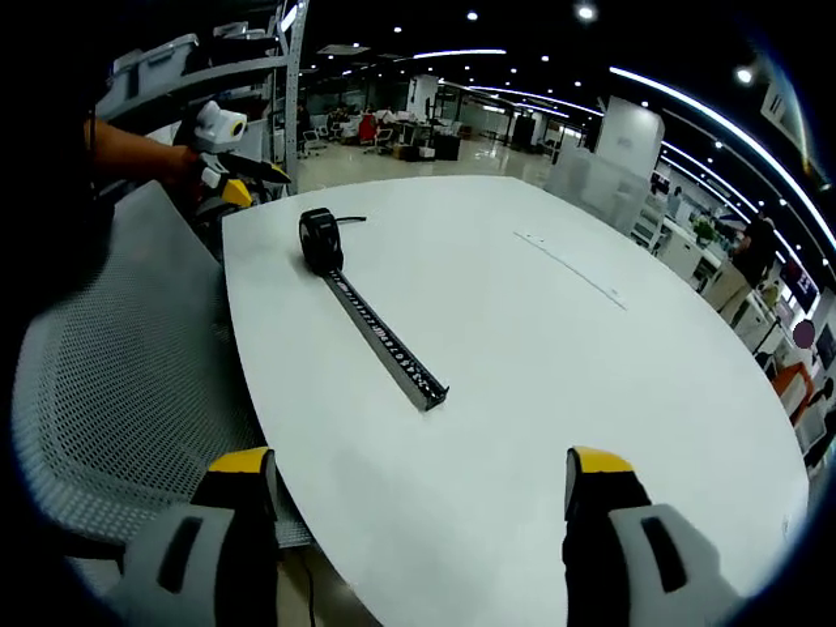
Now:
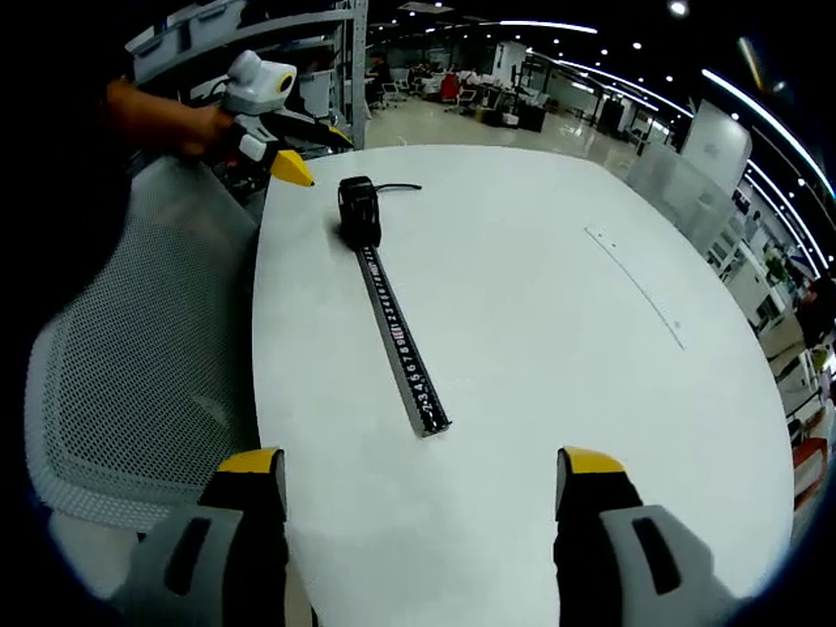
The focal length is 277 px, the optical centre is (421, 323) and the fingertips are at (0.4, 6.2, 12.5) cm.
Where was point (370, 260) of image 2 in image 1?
[338, 280]
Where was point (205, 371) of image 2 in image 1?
[197, 387]
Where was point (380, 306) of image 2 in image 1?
[358, 315]
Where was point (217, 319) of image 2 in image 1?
[201, 342]
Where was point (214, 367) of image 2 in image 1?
[204, 385]
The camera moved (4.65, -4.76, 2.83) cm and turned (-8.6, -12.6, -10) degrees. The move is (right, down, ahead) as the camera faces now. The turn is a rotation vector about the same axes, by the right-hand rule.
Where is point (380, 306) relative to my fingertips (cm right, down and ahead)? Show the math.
Same point in image 1: (358, 315)
Lens distortion: small
Corrected for the turn = (358, 315) rotated by (8.6, 12.6, 10) degrees = (425, 268)
Shift in x = 425 - 380 = 45 px
Pixels from centre = 425 - 421 = 4 px
Depth = (focal length * move right - pixels from centre * move ahead) / shift = (277 * 4.65 - 4 * 2.83) / 45 = (1288.05 - 11.32) / 45 = 1276.73 / 45 = 28.4 cm
Right of the camera = (x - centre x) * depth / focal length = (380 - 421) * 28.4 / 277 = -4.2 cm
Down from the camera = (y - centre y) * depth / focal length = (306 - 323) * 28.4 / 277 = -1.7 cm
From the fingertips = (right, down, depth) - fingertips = (-4.2, -1.7, 28.4) - (0.4, 6.2, 12.5) = (-4.6, -7.9, 15.9) cm
Would closing now pinch that exact spot? no
